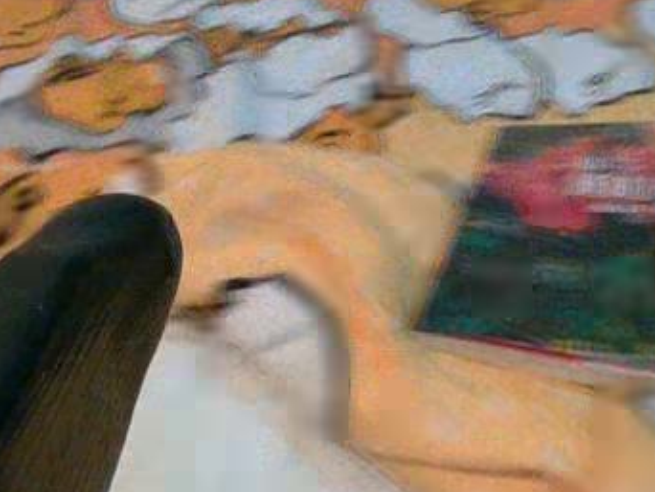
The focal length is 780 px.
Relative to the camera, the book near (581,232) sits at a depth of 38.0cm.
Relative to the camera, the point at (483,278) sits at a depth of 36.4cm.
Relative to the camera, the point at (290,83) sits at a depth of 56.5cm.
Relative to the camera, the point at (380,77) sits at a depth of 56.6cm.
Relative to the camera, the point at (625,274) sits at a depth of 34.9cm.
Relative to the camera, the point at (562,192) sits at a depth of 41.3cm.
